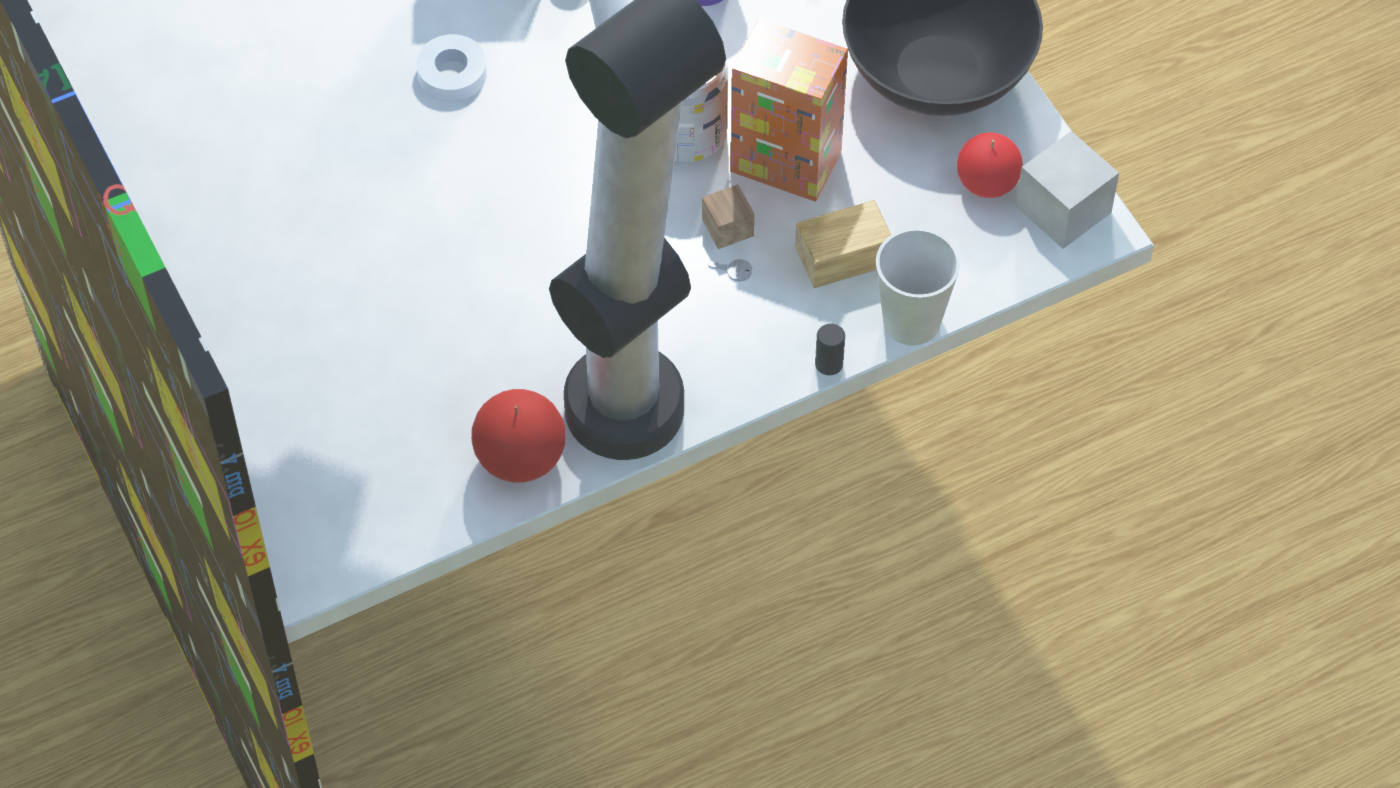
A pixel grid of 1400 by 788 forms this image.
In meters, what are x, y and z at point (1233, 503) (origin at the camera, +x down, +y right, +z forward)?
(0.132, 0.641, 3.827)

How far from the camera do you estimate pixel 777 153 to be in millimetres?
2968

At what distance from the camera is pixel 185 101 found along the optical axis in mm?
3069

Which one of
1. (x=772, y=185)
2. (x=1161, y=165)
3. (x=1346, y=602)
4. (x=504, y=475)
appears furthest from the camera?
(x=1161, y=165)

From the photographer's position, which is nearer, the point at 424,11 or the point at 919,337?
the point at 919,337

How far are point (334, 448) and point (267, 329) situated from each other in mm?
145

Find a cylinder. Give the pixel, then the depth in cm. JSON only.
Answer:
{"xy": [830, 349], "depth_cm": 286.5}

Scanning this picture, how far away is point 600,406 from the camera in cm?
283.2

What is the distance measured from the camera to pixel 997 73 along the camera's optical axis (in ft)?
10.08

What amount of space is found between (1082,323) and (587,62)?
66.65 inches

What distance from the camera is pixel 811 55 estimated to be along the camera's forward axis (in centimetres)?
289.7

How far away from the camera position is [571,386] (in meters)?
2.86

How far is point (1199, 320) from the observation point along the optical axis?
156.14 inches

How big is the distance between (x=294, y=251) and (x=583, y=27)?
0.38 metres

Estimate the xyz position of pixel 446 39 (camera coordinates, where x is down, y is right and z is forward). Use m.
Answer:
(-0.343, -0.245, 3.085)

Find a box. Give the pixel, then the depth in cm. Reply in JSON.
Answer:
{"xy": [787, 109], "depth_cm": 290.5}

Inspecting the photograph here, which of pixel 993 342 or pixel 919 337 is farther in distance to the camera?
pixel 993 342

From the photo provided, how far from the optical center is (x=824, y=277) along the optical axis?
2.94 meters

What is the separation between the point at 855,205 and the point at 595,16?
56.6 cm
